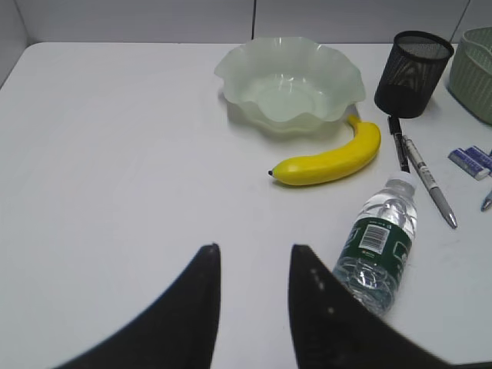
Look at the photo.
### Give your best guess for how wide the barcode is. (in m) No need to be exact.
roughly 0.02m

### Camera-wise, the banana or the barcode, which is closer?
the barcode

